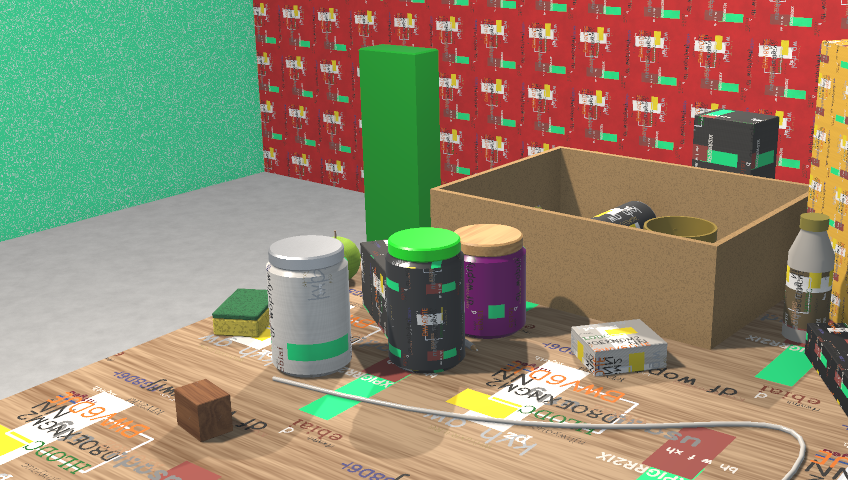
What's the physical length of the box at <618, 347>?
3.9 in

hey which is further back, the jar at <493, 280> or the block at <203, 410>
the jar

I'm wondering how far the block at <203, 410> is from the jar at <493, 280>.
14.3 in

